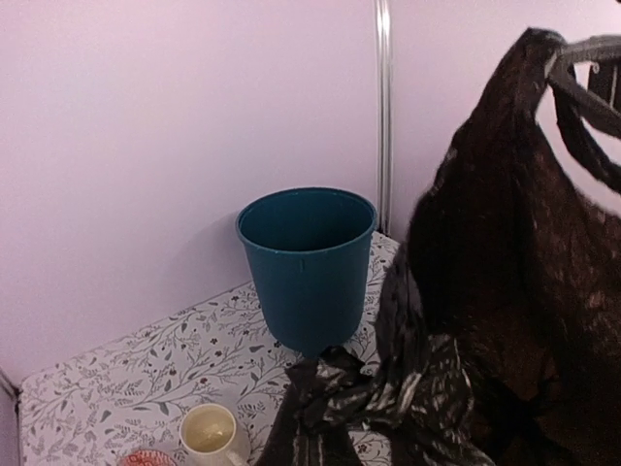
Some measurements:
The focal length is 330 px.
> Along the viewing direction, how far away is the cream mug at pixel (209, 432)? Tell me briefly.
The cream mug at pixel (209, 432) is at a depth of 0.458 m.
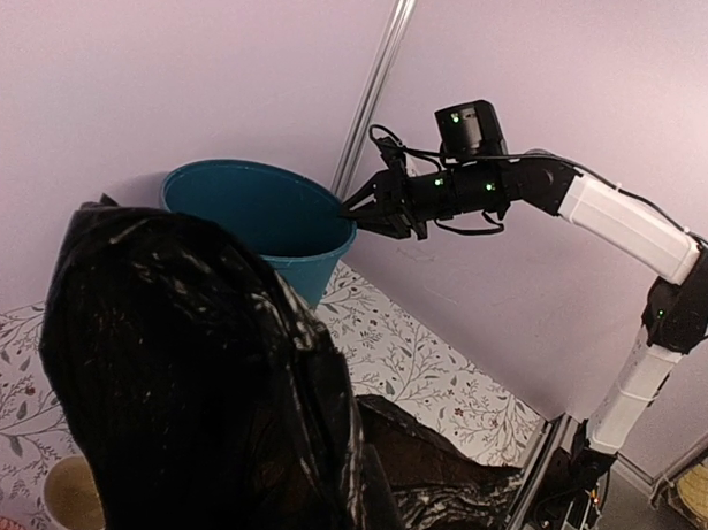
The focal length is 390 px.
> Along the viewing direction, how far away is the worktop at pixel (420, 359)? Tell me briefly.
The worktop at pixel (420, 359) is at a depth of 0.737 m.
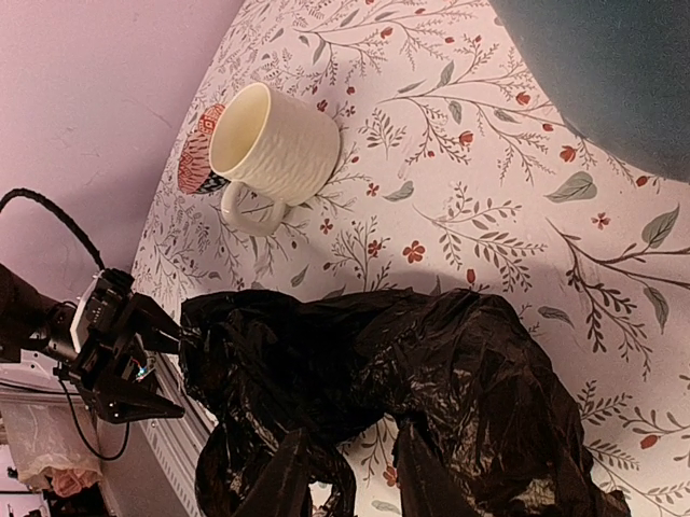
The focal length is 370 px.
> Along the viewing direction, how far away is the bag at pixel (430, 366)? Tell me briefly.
The bag at pixel (430, 366) is at a depth of 0.130 m.
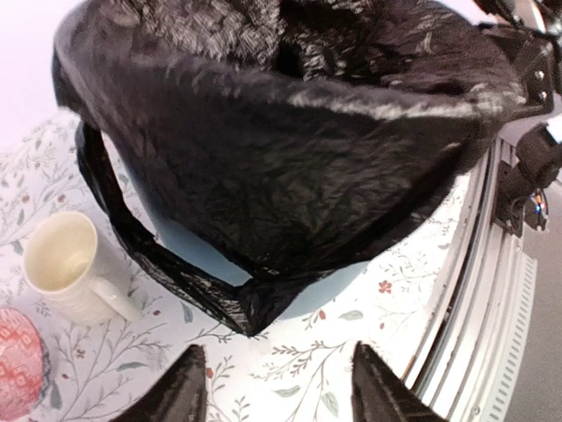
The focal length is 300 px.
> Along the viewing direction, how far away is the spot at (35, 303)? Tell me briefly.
The spot at (35, 303) is at a depth of 0.265 m.
